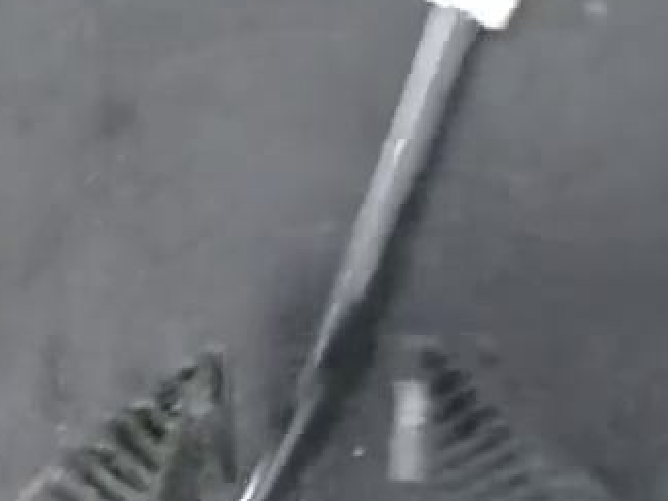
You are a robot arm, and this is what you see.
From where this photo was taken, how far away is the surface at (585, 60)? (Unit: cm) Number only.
12.4
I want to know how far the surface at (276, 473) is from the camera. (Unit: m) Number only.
0.132
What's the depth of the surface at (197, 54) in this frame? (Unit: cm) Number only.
12.6
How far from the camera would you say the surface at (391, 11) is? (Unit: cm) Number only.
12.4
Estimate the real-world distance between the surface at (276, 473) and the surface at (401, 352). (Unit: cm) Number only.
2.5
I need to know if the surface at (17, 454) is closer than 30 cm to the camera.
yes
